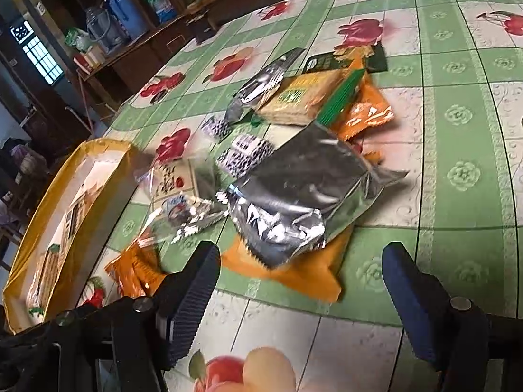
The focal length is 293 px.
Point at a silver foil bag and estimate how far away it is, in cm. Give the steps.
Location: (305, 194)
Edge pixels: (244, 242), (356, 151)
Size in pixels = sqrt((356 - 244)^2 + (242 - 151)^2) = 144 px
True size ≈ 7.8 cm
Depth = focal length * true size / size in pixels = 293 * 7.8 / 144 = 15.9 cm
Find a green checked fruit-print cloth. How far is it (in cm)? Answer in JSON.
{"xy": [505, 175], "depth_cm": 15.3}
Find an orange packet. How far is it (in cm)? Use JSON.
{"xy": [301, 269], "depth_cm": 15.3}
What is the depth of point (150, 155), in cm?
34.1
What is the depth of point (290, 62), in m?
0.246
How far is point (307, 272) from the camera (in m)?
0.152
